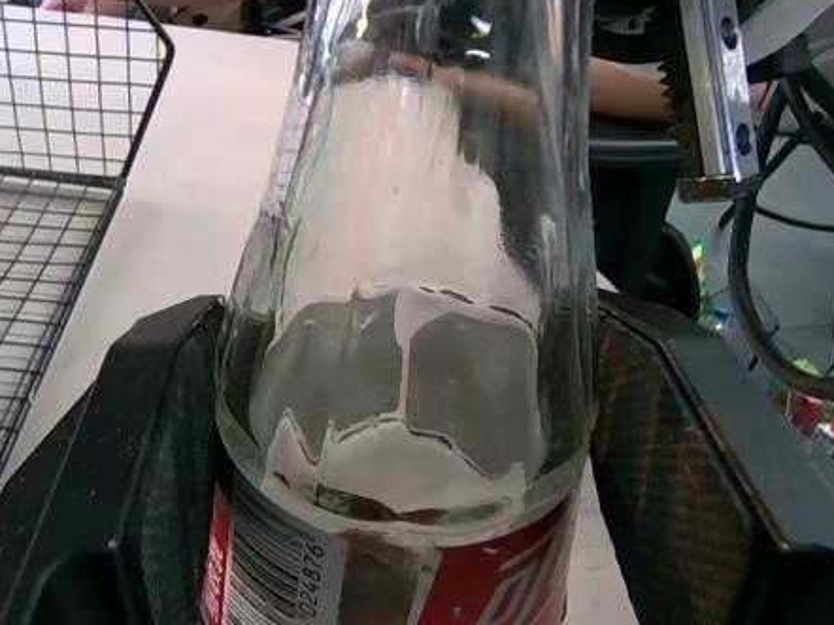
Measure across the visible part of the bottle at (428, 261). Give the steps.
True size ~ 3.7 cm
Edge pixels: (247, 247), (593, 274)
Size in the image = sqrt((593 - 247)**2 + (274 - 247)**2) = 347 px
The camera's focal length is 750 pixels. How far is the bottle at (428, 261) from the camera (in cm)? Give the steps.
Distance = focal length * true size / size in the image = 750 * 3.7 / 347 = 8.0 cm
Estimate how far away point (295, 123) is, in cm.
8.3
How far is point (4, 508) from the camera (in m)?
0.06
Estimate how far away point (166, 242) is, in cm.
30.8
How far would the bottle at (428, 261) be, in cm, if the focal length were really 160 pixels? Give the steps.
Distance = focal length * true size / size in the image = 160 * 3.7 / 347 = 1.7 cm
